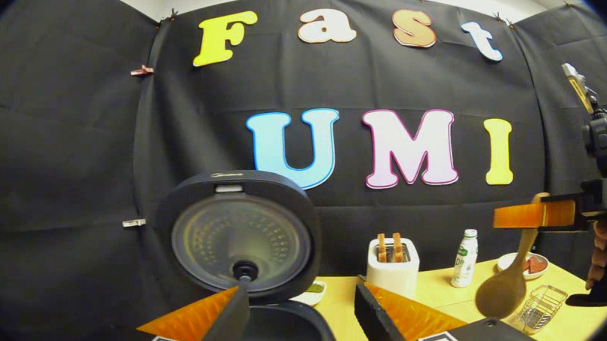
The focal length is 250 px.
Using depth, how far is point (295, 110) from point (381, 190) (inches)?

17.8 inches

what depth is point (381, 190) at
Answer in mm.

829 millimetres

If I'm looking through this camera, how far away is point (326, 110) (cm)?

85.7 centimetres

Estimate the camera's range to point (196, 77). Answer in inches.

34.5 inches

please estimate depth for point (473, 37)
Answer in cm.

73.7 centimetres

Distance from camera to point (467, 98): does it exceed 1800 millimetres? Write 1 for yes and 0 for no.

0

